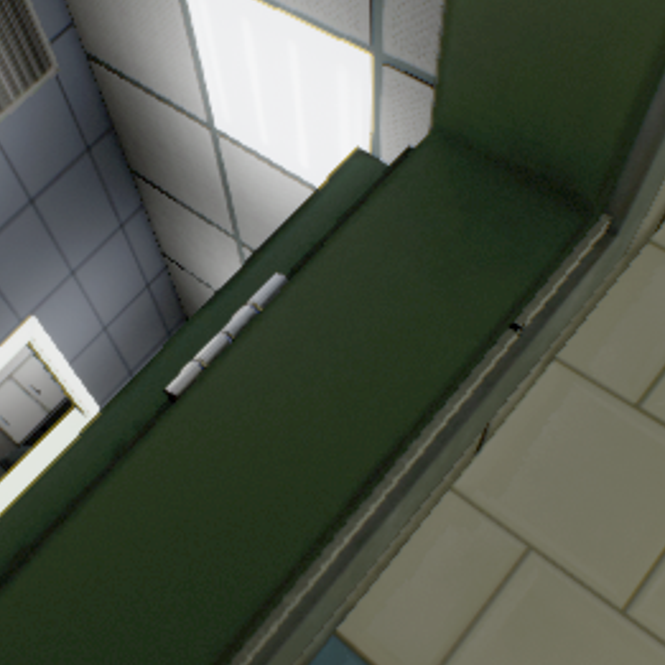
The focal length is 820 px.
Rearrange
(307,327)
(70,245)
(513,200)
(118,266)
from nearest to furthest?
(307,327) → (513,200) → (70,245) → (118,266)

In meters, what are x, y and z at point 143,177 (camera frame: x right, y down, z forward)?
(-1.27, -1.03, 5.27)

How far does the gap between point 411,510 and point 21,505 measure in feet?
1.41

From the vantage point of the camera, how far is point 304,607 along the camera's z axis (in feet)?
2.53

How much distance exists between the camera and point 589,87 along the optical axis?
78cm

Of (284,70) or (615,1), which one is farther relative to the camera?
(284,70)

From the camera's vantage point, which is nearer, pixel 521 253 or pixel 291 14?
pixel 521 253

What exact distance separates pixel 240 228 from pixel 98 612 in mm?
4208

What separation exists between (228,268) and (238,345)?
4.69m

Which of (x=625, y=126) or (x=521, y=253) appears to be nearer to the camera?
(x=625, y=126)

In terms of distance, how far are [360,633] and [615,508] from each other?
370mm

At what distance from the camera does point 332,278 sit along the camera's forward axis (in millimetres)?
874

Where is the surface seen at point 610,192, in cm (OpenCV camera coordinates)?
(28, -14, 90)

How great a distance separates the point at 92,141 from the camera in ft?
16.0

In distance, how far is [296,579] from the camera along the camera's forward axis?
755mm

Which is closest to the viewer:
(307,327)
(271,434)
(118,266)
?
(271,434)

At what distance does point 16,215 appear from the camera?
4671 millimetres

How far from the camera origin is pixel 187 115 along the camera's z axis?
420cm

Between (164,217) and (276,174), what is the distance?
5.76ft

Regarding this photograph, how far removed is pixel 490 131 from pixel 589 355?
46 cm

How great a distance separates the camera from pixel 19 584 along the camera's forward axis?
2.38 feet

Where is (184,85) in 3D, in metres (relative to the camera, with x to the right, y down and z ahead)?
(-0.75, -1.22, 3.95)

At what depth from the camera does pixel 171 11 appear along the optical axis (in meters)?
3.53
